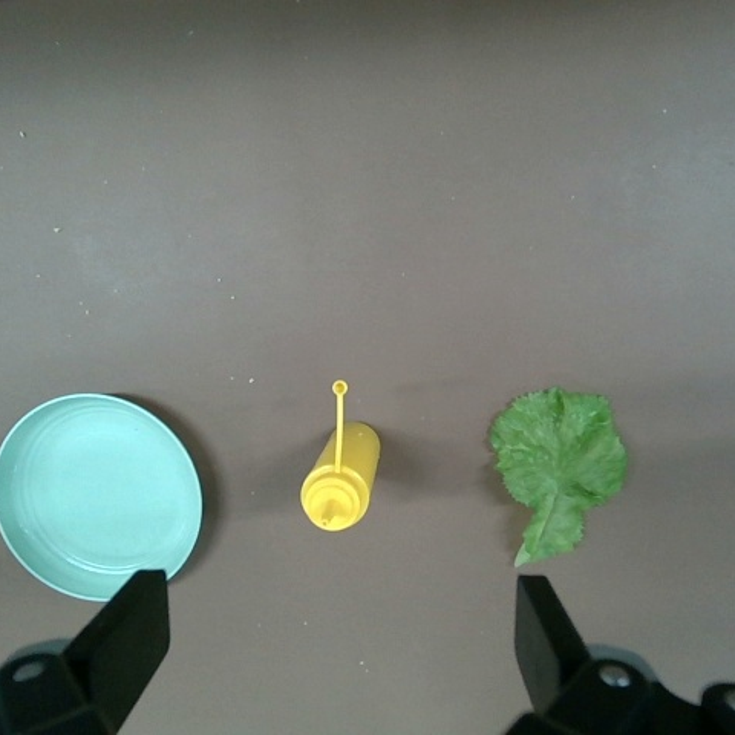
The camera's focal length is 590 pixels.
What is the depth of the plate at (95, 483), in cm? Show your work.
Physical size ≈ 19.3 cm
Edges: (0, 528), (190, 459)
Size in the image = √((190 − 0)² + (528 − 459)²) = 202 px
Distance from the camera = focal length × physical size / size in the image = 590 × 19.3 / 202 = 56.4 cm
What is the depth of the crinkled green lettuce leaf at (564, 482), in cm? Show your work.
Physical size ≈ 14.3 cm
Edges: (546, 391), (577, 542)
Size in the image = √((577 − 546)² + (542 − 391)²) = 154 px
Distance from the camera = focal length × physical size / size in the image = 590 × 14.3 / 154 = 54.8 cm
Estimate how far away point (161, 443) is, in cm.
54.8
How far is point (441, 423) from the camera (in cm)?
54.2
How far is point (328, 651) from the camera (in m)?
0.576
